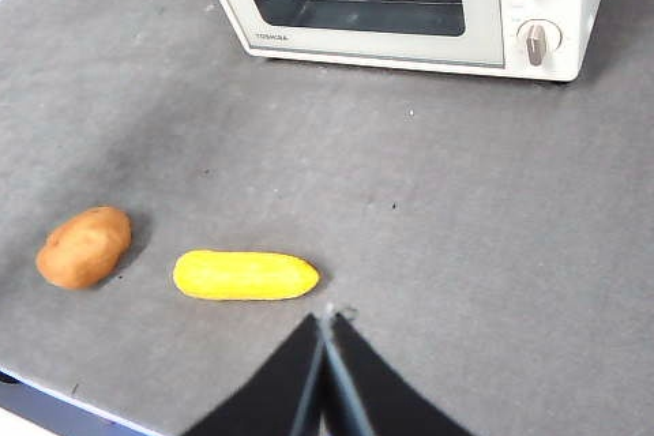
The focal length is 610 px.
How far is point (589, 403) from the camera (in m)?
0.43
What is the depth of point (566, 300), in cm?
47.7
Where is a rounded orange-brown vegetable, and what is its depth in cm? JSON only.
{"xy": [81, 251], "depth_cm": 57.8}
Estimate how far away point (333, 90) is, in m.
0.68
